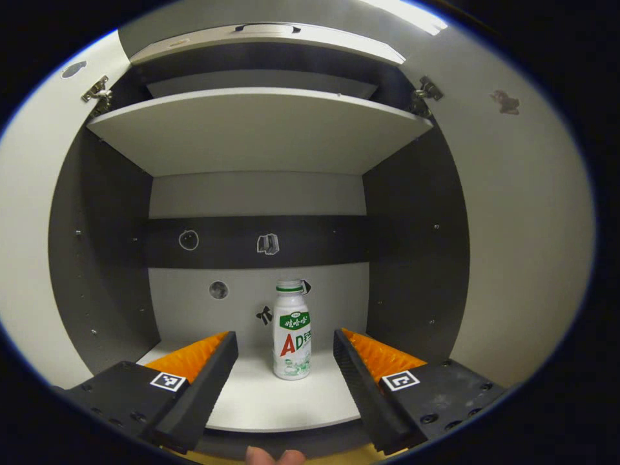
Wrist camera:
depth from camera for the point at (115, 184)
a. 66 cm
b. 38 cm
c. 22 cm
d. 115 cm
c. 22 cm
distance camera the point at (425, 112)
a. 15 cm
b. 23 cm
b. 23 cm
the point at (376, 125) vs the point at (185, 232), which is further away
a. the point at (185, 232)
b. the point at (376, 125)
a. the point at (185, 232)
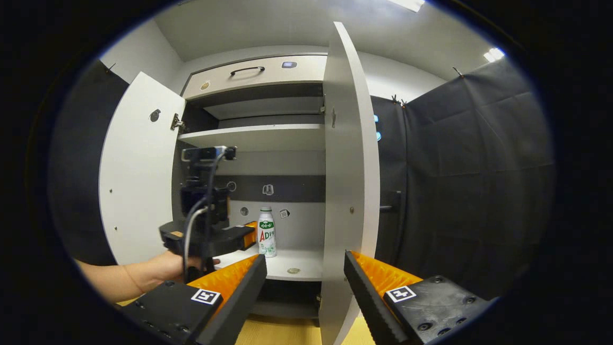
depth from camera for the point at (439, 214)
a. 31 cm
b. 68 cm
b. 68 cm
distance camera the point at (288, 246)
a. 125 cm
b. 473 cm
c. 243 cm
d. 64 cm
d. 64 cm
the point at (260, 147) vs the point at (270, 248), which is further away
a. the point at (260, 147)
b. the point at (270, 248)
a. the point at (260, 147)
